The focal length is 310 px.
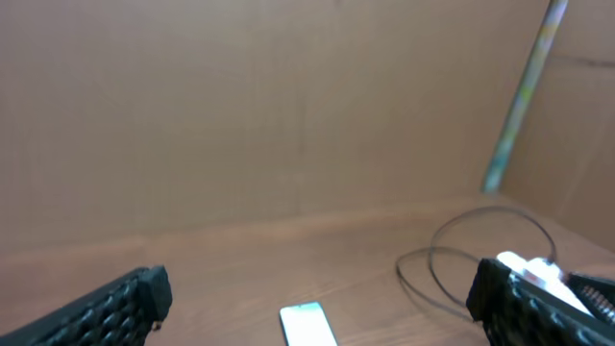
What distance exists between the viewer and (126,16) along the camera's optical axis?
21.03 inches

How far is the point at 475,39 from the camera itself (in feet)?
2.764

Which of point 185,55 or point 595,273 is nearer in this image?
point 185,55

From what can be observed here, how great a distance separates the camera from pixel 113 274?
0.580 m

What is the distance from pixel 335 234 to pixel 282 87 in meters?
0.368

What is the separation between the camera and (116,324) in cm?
7.6

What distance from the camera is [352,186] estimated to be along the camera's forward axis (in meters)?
0.869

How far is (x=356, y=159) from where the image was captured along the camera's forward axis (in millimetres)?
840

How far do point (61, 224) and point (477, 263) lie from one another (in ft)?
2.927

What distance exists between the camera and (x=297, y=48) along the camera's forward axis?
67.1 centimetres

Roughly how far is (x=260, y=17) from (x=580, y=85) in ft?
2.958

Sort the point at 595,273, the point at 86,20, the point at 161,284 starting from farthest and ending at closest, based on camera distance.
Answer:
the point at 595,273 → the point at 86,20 → the point at 161,284

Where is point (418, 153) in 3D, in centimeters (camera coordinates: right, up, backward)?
(32.2, 6.1, -91.8)

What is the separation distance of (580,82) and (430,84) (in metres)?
0.442

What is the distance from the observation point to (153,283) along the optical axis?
9.0cm

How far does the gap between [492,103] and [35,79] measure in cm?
111.5

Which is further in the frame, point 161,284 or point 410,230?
point 410,230

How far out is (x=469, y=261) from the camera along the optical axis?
71.5 centimetres

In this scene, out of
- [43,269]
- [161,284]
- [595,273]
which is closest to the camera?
[161,284]

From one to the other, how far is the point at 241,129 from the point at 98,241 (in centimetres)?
38.5

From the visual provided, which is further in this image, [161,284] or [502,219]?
[502,219]

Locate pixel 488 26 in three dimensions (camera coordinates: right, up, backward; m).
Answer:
(0.489, 0.403, -0.843)

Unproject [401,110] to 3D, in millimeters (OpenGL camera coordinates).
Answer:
(247, 172, -836)
